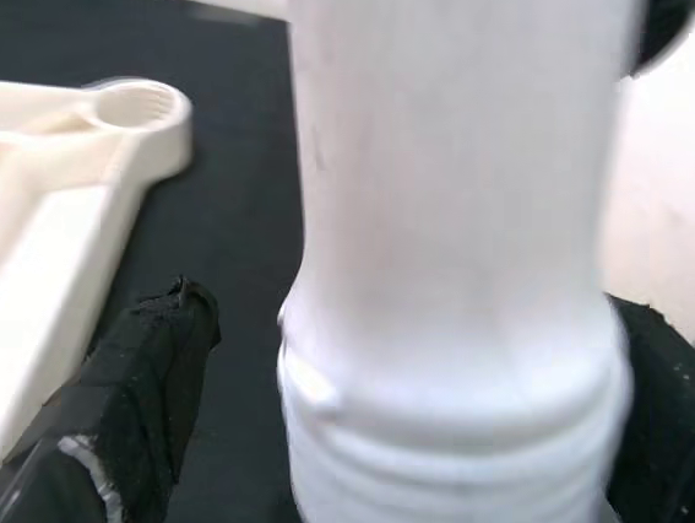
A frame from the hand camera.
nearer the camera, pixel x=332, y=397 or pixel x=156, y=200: Pixel x=332, y=397
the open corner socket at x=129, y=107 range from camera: 26 cm
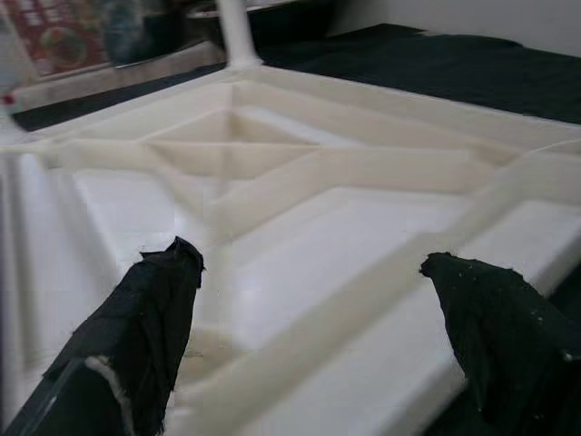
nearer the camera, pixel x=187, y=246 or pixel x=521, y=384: Pixel x=521, y=384
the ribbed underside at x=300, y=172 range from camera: 25 cm
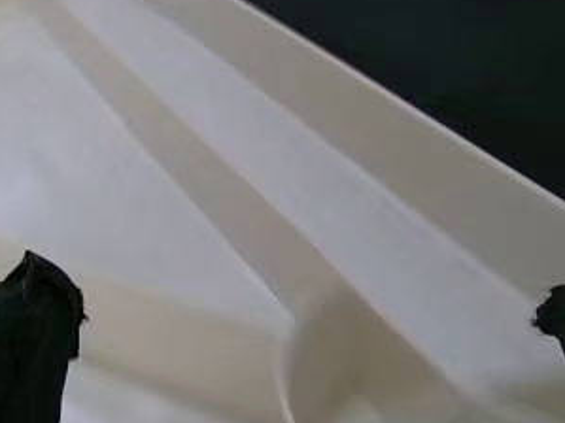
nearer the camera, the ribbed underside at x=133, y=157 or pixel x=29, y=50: The ribbed underside at x=133, y=157
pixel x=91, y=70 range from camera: 28 cm
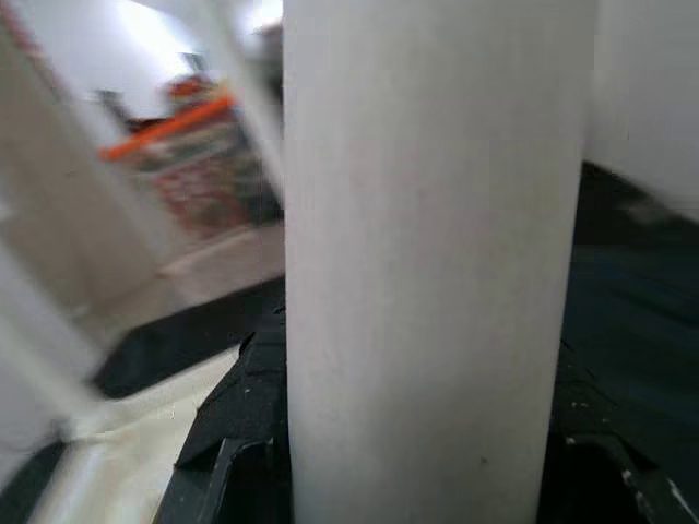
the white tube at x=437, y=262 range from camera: 5 cm
